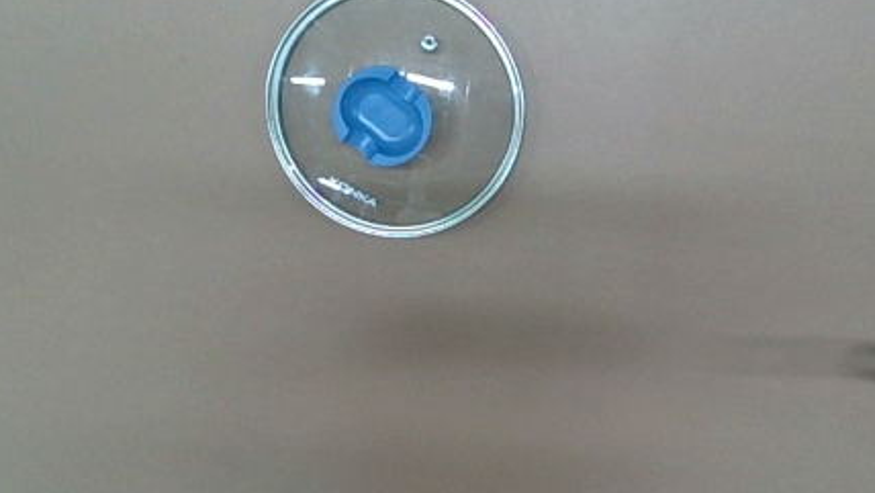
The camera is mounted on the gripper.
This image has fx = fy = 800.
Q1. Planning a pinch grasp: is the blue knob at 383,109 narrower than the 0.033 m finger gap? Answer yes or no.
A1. no

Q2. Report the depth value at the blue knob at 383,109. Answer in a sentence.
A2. The depth of the blue knob at 383,109 is 482 mm.

